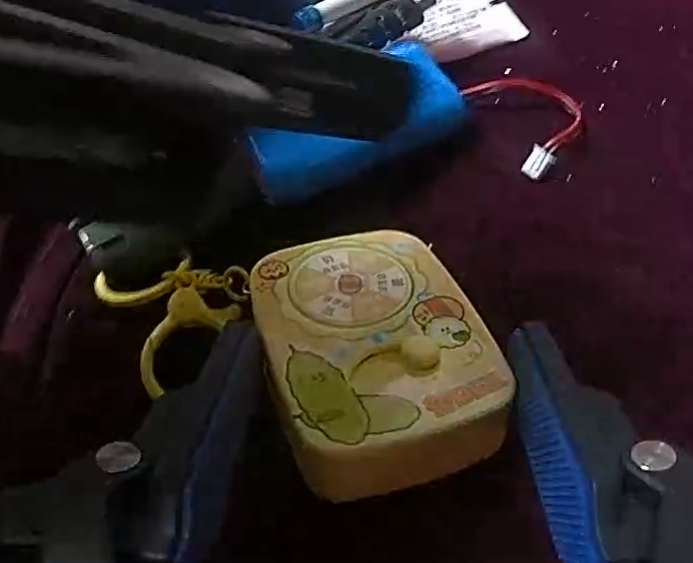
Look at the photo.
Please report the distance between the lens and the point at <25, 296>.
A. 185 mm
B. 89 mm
A. 185 mm

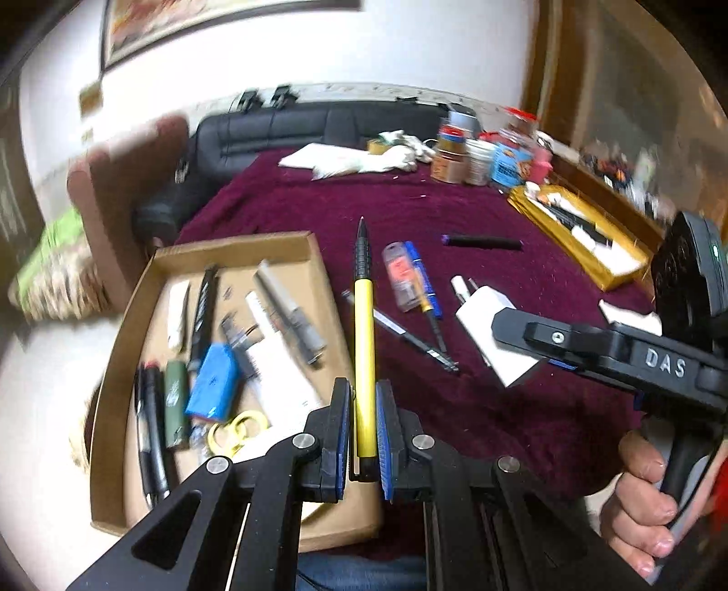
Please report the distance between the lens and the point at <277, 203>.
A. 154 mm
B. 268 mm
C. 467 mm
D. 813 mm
C. 467 mm

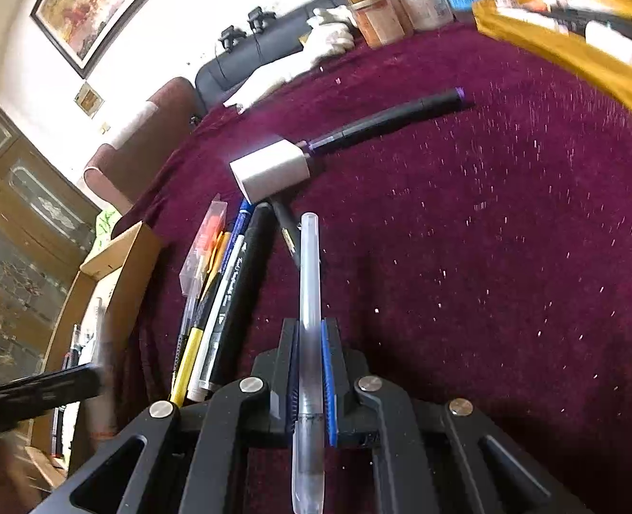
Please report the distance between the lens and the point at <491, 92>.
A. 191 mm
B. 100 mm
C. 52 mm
A. 191 mm

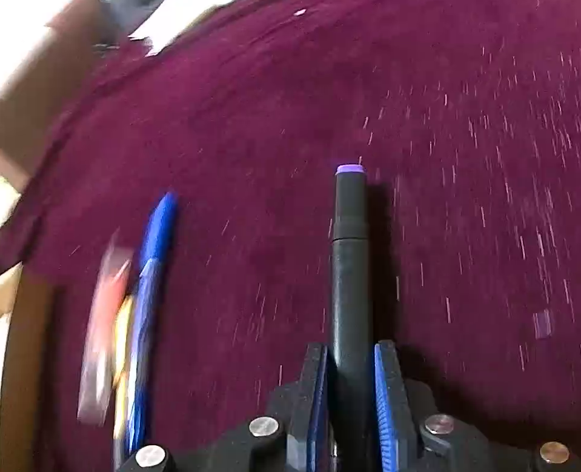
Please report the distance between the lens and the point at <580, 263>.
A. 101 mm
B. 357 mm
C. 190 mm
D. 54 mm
A. 101 mm

